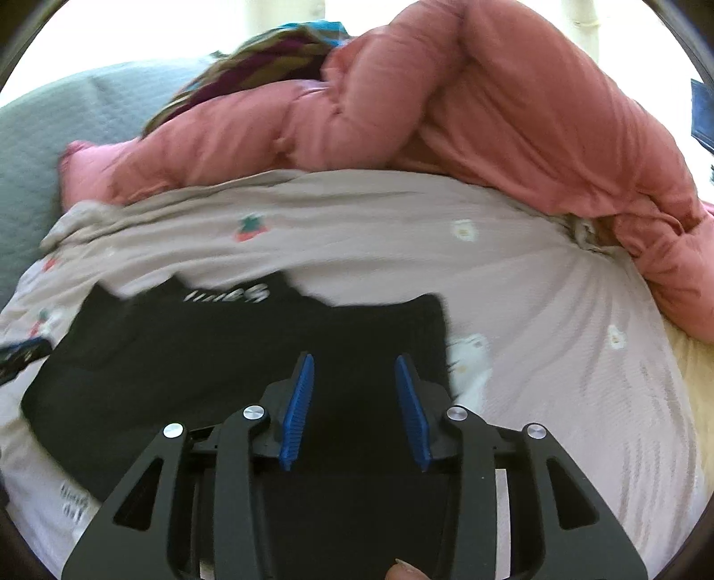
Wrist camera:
So how far is the bedspread seen at (557, 312) from point (229, 228)?

From the bedspread seen at (557, 312) to point (229, 228) it is 42.1 cm.

Find the distance between the bedspread seen at (557, 312) and the camera.

From the lens, the bedspread seen at (557, 312) is about 22.4 cm away.

How far away does point (325, 78) sit from the point where this was shot?

By my estimate, point (325, 78) is 36.8 cm from the camera.

camera to point (435, 101) distance pls

Point (435, 101) is at a depth of 36.8 cm.

Please estimate how far point (263, 300) lies from point (185, 200).

Between point (263, 300) and point (185, 200), the distance is 33.2 cm.

How far from the camera would you say point (229, 228) is?

Point (229, 228) appears at a camera distance of 35.4 cm.

Say whether point (485, 74) is located less than 20 cm from the camera that shot this.

nope

